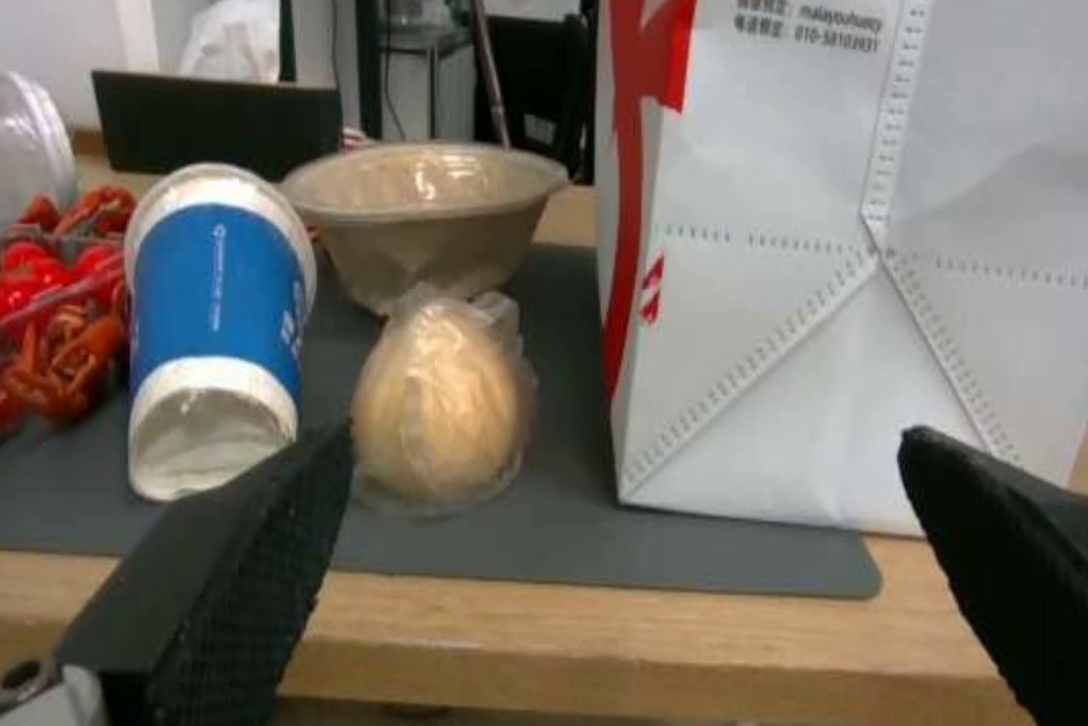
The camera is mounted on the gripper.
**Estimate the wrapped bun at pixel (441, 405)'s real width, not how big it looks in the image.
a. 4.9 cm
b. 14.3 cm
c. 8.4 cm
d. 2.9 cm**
c.

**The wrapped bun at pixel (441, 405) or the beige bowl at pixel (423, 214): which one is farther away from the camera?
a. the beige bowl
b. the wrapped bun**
a.

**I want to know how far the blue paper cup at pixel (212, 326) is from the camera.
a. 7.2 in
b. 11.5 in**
b.

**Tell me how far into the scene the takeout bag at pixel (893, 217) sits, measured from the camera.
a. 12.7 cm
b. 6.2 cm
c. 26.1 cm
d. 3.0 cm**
c.

